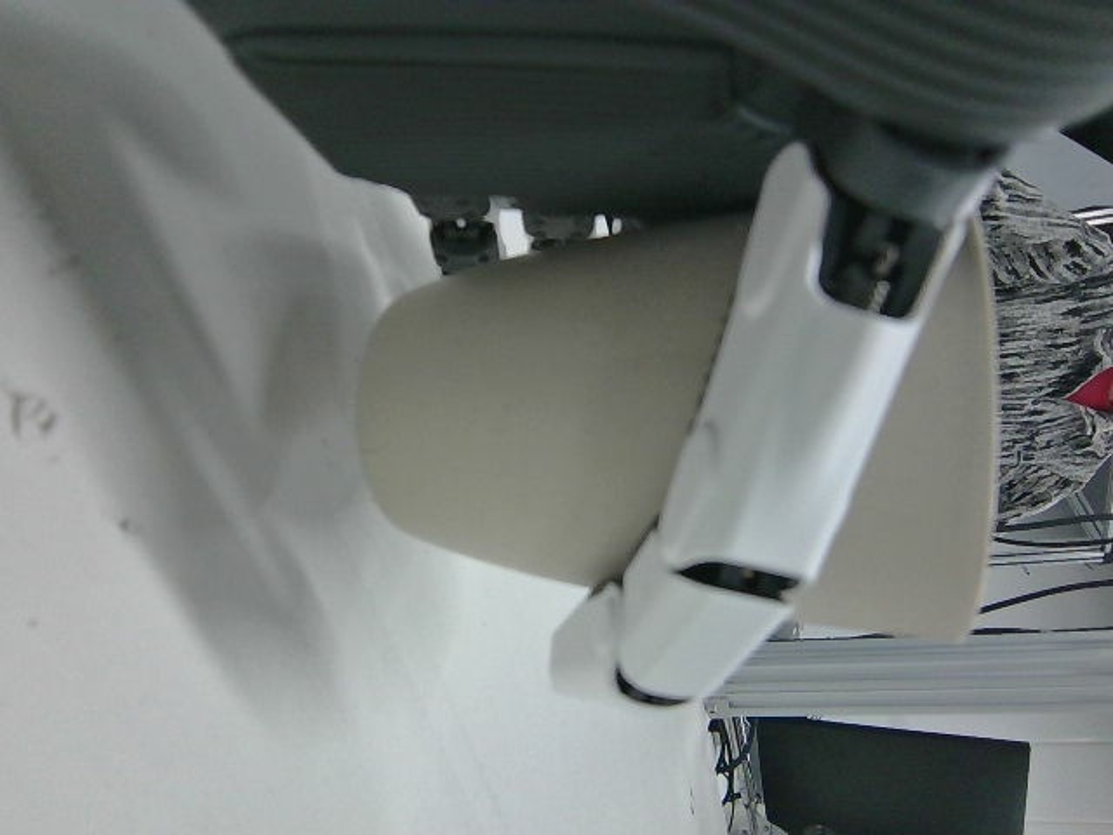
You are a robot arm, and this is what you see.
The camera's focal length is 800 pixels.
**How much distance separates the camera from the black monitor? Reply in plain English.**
Estimated at 1.061m.

